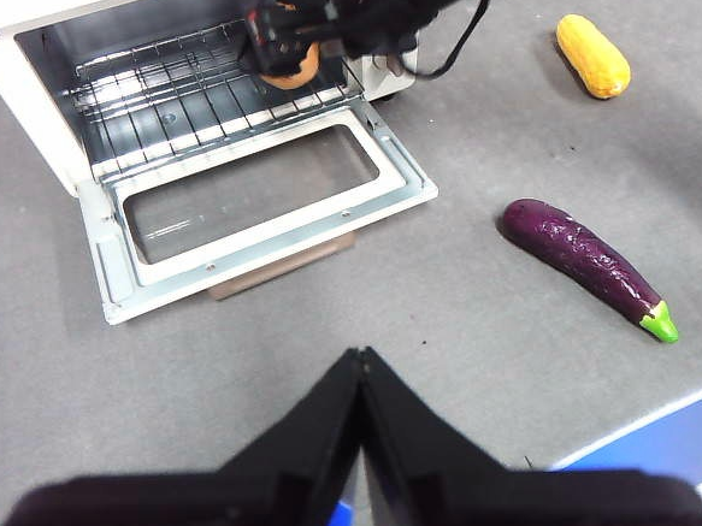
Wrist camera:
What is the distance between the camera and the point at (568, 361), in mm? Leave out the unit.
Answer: 435
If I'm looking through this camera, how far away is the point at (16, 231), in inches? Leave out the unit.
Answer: 20.9
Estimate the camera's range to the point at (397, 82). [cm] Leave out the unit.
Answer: 57.4
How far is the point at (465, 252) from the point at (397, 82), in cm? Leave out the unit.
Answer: 20.4
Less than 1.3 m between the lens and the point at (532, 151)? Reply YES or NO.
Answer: YES
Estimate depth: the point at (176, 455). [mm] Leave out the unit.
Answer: 409
